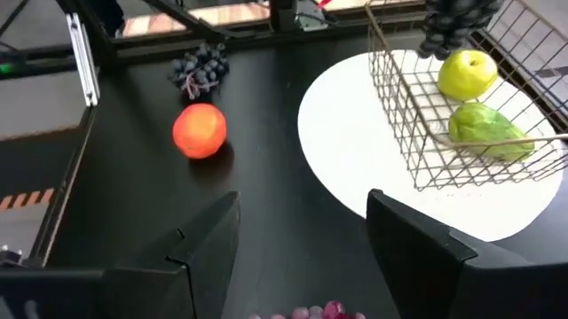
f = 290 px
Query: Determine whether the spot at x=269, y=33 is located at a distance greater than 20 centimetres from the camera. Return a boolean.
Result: true
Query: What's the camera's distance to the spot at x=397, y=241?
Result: 8.2 centimetres
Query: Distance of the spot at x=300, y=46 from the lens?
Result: 56.5 centimetres
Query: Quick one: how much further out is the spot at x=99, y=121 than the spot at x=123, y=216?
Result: 10.4 centimetres
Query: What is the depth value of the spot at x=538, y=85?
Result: 45.5 centimetres
